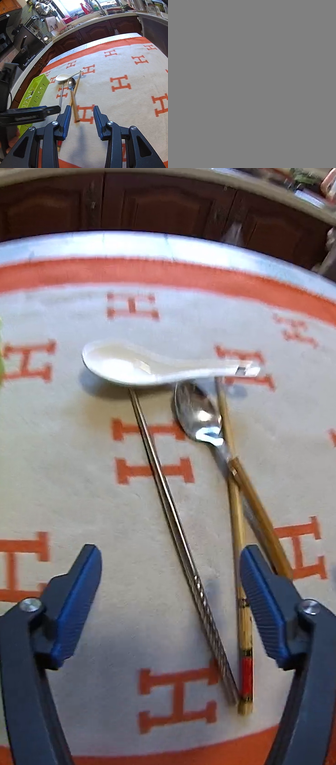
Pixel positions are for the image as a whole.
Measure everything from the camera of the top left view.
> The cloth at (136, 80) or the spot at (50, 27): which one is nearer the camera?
The cloth at (136, 80)
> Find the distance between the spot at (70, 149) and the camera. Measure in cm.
Around 12.2 cm
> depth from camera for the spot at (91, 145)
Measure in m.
Around 0.117 m
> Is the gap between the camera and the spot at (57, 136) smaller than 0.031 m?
No
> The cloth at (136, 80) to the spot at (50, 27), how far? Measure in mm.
Around 1223 mm
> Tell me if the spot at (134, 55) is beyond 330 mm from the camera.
No
